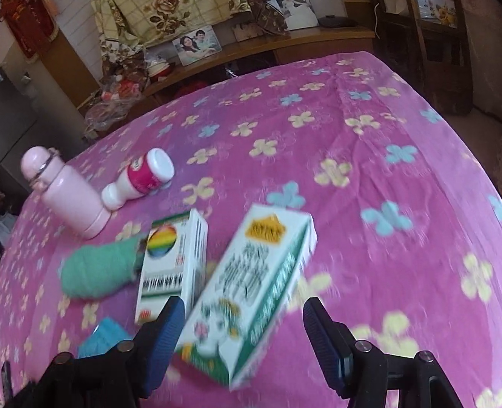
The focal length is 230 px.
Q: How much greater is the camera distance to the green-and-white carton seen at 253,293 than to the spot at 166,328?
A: 44 millimetres more distance.
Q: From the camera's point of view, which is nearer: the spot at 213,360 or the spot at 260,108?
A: the spot at 213,360
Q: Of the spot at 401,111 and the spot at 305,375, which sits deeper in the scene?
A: It's the spot at 401,111.
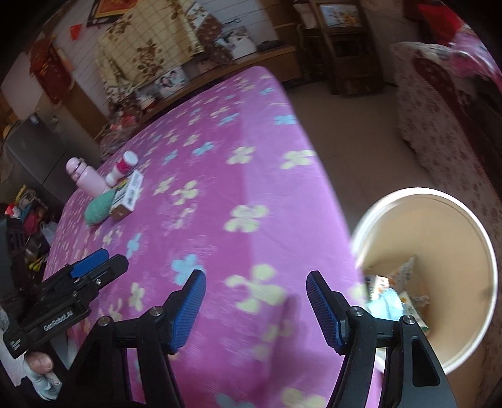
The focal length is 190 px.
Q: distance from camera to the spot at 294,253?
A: The depth is 155 millimetres.
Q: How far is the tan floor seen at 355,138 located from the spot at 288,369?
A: Looks like 962 millimetres.
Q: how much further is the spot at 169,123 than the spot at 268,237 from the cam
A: 352 millimetres, approximately.
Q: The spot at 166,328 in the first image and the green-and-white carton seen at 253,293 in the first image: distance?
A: ~57 millimetres
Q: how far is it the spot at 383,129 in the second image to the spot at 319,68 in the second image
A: 910 millimetres or so.
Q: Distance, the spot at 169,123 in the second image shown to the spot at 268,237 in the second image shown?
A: Straight line: 564 millimetres.
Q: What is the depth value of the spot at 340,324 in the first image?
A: Somewhere near 86 millimetres.
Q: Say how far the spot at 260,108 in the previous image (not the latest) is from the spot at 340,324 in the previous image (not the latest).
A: Approximately 345 millimetres.
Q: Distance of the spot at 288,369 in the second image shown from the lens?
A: Estimated at 107 millimetres.
